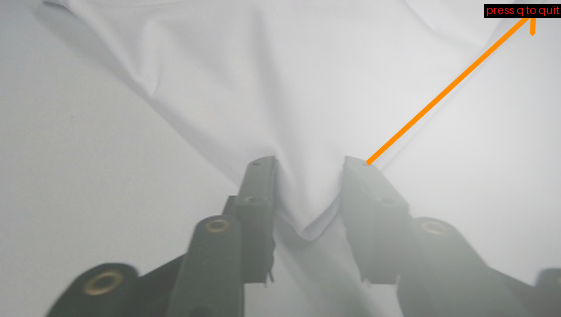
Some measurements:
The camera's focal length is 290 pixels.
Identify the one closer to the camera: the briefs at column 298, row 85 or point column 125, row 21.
briefs at column 298, row 85
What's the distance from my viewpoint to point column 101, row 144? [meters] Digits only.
0.126
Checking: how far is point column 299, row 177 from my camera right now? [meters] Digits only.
0.093
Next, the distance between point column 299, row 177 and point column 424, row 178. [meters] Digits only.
0.051
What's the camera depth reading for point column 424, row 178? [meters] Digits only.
0.109
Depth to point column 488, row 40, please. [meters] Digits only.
0.143
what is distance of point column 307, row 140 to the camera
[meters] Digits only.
0.099
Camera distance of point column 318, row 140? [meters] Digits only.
0.100
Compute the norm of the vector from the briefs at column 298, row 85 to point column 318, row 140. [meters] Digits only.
0.028
